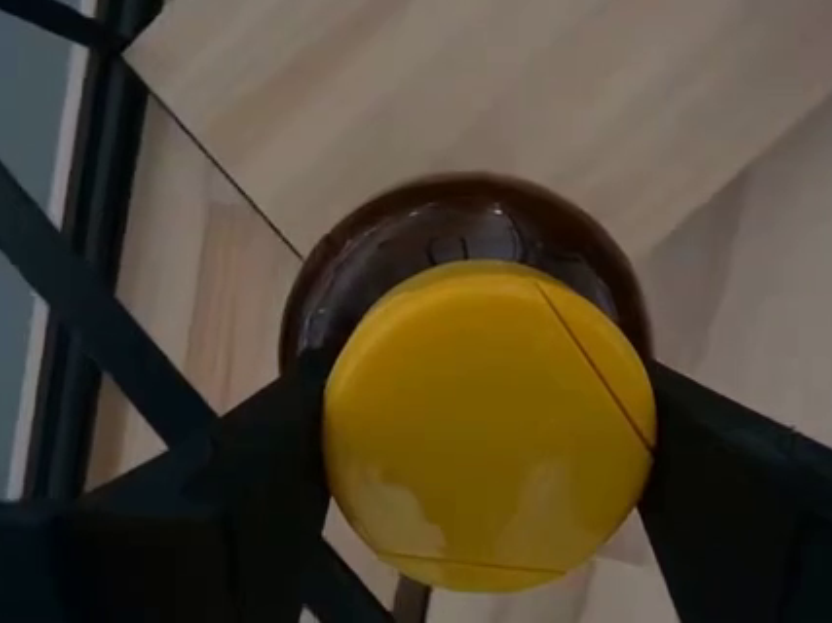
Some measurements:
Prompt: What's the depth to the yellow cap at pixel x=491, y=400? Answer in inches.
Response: 3.1 inches.

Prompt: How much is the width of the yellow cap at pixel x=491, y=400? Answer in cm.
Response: 4.3 centimeters.

